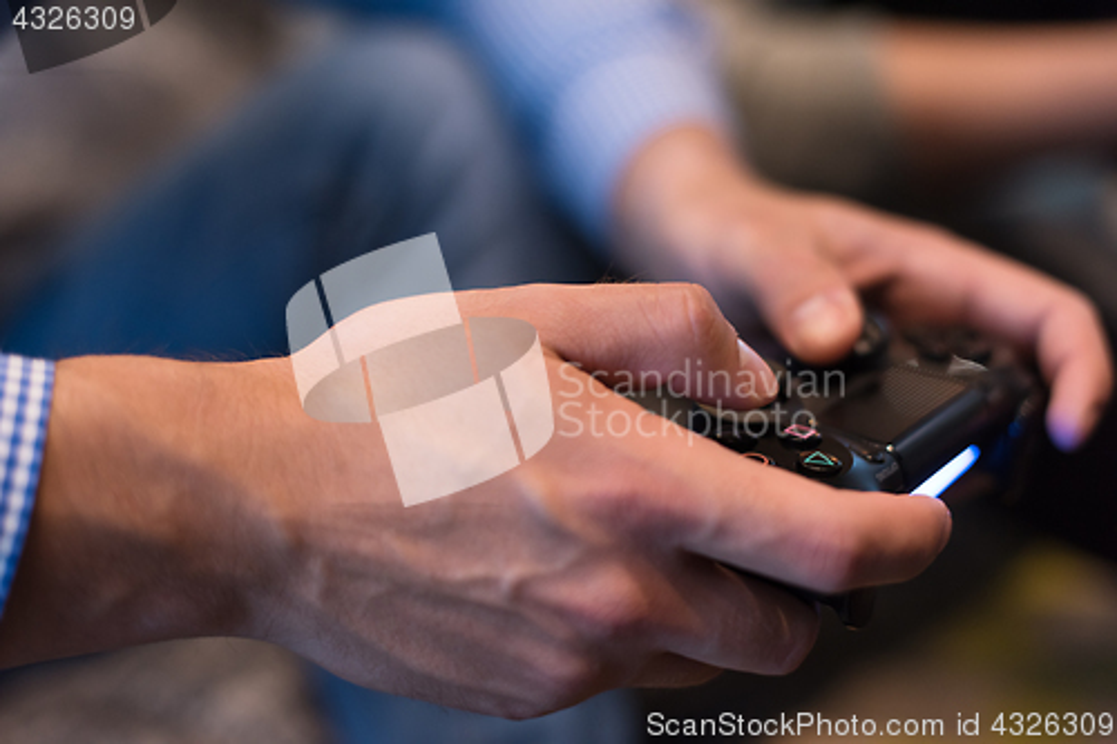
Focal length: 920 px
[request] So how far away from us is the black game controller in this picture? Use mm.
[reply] About 225 millimetres.
